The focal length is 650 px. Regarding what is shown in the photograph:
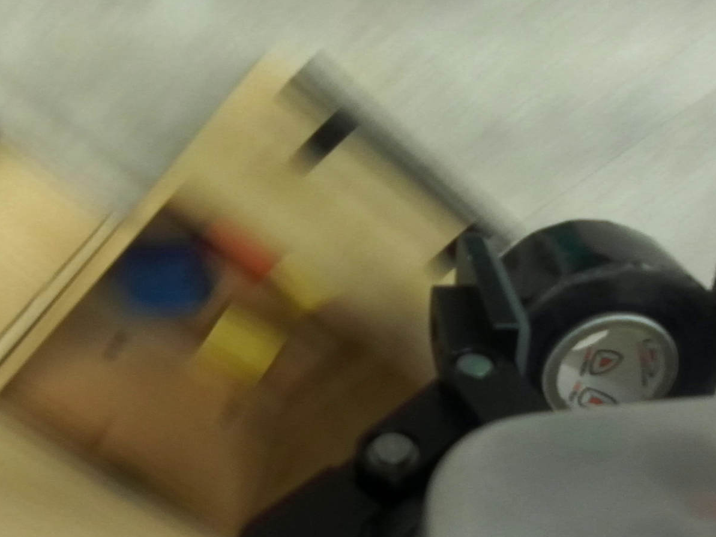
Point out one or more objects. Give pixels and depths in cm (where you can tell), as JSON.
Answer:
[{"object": "open drawer", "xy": [154, 421], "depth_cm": 38.1}, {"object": "blue block", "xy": [165, 279], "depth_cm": 38.2}, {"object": "dark can", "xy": [607, 326], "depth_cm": 12.6}, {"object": "red block", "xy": [240, 249]}]

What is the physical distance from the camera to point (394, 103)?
33.0cm

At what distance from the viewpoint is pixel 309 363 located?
420 mm

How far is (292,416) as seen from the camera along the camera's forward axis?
1.338 ft

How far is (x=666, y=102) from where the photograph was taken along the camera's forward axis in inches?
12.07

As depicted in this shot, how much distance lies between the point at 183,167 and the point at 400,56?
0.127 m

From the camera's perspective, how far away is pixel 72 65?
349 millimetres

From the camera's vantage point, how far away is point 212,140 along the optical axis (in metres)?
0.270

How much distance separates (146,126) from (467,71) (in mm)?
180

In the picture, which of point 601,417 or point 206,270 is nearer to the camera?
point 601,417

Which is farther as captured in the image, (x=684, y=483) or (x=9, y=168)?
(x=9, y=168)

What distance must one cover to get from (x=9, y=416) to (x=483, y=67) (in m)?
0.287

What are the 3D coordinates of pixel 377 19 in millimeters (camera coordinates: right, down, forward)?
(9, -119, 307)

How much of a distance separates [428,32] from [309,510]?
0.262m

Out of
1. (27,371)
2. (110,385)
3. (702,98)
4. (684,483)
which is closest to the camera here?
(684,483)

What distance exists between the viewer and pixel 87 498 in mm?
315

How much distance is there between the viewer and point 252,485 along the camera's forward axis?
38.9 cm

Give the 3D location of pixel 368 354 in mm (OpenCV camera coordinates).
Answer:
(6, 50, 375)
